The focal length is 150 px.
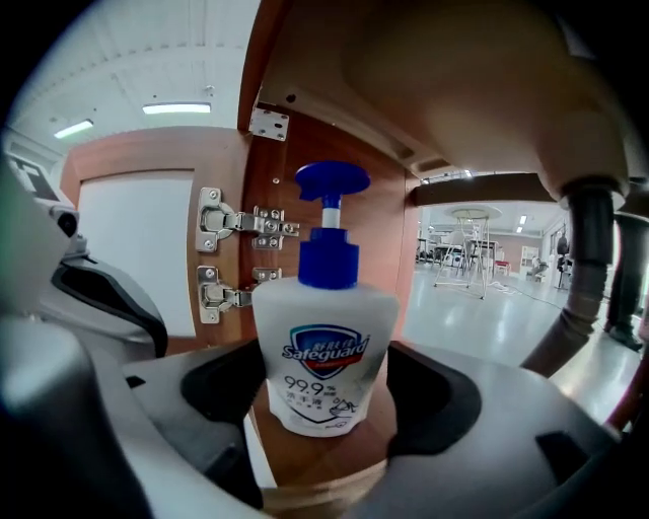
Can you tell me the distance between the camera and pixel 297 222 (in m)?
0.191

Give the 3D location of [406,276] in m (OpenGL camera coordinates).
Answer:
(0.193, -0.023, -0.336)

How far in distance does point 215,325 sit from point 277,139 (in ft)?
0.765

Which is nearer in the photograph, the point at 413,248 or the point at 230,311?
the point at 230,311

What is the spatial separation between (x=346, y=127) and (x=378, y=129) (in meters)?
0.052

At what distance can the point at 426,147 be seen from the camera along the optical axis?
7.91 inches

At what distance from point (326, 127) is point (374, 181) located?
122 mm

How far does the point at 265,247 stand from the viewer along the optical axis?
0.173m

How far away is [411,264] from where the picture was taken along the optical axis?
1.112 ft

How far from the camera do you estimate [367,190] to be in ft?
0.792

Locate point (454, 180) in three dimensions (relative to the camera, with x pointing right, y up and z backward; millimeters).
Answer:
(259, 170, -226)

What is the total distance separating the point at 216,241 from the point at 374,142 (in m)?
0.293

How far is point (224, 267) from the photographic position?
13.9 centimetres

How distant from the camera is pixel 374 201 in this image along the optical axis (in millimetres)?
252

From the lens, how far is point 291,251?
192mm

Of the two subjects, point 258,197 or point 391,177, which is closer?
point 258,197

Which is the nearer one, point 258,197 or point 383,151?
point 258,197
